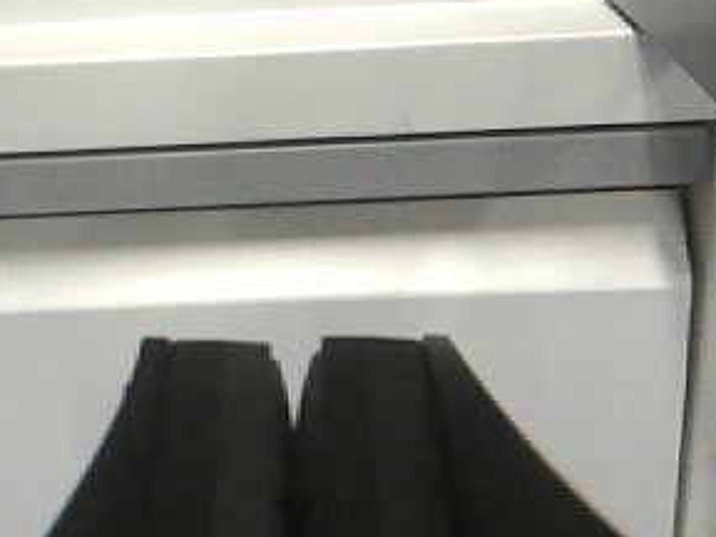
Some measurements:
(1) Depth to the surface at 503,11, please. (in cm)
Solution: 29.5
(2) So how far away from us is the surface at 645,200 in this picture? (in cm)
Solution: 31.8
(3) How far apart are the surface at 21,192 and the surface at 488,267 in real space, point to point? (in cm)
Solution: 12.0
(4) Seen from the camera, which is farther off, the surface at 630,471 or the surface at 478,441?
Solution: surface at 630,471
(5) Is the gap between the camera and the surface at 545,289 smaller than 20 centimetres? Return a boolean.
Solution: false
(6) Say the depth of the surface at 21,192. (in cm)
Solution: 30.4
